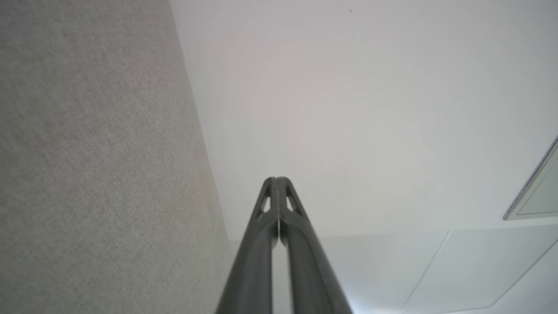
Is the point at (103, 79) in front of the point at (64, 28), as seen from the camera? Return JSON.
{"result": false}

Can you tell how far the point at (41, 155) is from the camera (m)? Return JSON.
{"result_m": 0.131}

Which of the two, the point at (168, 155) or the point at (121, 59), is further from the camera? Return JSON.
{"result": "point at (168, 155)"}

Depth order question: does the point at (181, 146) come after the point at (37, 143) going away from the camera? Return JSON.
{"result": true}

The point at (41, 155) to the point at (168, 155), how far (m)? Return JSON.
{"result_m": 0.149}

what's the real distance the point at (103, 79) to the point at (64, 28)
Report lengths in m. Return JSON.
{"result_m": 0.044}

